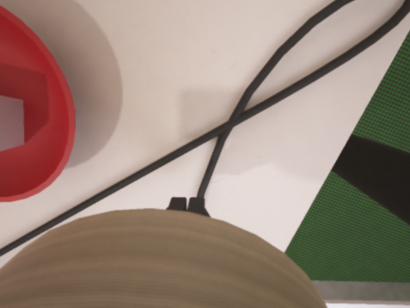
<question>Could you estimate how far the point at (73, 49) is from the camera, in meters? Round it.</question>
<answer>Roughly 0.11 meters.</answer>
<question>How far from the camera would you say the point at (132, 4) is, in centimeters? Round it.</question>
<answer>Roughly 11 centimeters.</answer>
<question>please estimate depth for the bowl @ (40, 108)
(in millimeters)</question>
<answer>Roughly 120 millimeters.</answer>
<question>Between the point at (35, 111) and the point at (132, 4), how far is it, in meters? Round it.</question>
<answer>Roughly 0.08 meters.</answer>
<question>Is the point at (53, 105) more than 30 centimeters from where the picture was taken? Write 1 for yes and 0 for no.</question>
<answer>0</answer>
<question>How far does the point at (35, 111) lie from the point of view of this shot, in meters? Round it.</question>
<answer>Roughly 0.12 meters.</answer>
